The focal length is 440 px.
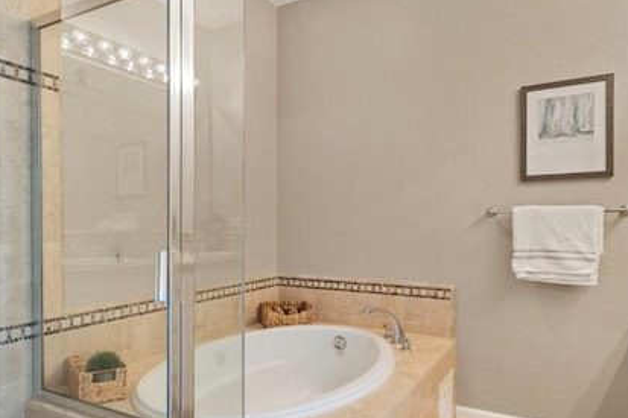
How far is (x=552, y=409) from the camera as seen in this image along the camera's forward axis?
2.33 meters

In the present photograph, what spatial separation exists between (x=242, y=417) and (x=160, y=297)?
0.47 meters

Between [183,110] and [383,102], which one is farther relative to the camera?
[383,102]

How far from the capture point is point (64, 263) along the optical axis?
5.81 ft

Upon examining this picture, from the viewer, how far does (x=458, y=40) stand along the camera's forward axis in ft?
8.63

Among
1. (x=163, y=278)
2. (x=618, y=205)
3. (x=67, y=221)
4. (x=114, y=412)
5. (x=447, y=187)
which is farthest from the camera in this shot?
(x=447, y=187)

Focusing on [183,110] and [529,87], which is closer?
[183,110]

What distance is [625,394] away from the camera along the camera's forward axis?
220cm

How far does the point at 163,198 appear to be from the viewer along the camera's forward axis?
1.28 metres

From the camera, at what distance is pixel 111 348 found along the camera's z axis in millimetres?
1680

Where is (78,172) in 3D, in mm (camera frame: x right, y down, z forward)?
(-971, -146, 1790)

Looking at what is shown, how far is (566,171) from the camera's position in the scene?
7.65 feet

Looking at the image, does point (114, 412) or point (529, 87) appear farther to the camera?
point (529, 87)

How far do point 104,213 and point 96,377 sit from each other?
2.08 ft

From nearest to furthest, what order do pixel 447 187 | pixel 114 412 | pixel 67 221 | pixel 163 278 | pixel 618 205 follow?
1. pixel 163 278
2. pixel 114 412
3. pixel 67 221
4. pixel 618 205
5. pixel 447 187

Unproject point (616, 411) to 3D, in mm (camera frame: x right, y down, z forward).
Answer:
(1507, 1015, 2207)

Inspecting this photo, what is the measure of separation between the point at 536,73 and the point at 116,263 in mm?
2281

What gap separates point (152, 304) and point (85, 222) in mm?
656

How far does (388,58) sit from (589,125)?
1.18 m

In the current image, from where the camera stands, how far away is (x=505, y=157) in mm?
2488

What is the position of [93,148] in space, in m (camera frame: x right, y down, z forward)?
(-0.90, -0.24, 1.78)

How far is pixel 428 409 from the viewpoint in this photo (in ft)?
6.61

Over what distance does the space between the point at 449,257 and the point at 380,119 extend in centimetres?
95
